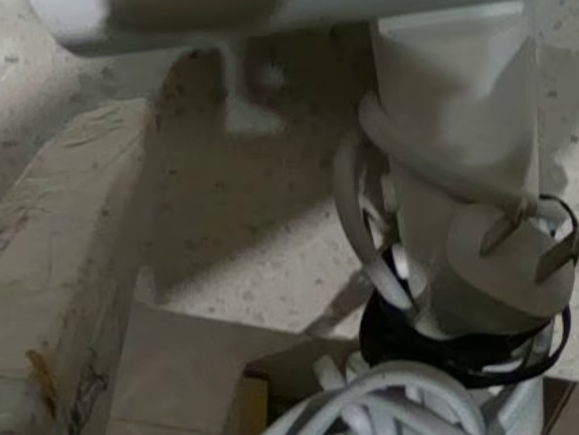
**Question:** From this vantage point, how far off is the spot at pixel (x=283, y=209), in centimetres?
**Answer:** That's 24 centimetres.

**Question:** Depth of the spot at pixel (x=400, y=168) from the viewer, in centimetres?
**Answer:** I'd say 19 centimetres.

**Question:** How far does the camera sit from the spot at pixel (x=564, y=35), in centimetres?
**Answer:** 22 centimetres.

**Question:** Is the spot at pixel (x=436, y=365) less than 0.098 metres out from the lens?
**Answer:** no

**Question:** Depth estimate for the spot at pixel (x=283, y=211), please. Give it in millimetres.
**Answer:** Close to 244 millimetres.

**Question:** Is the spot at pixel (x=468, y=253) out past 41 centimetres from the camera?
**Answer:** no

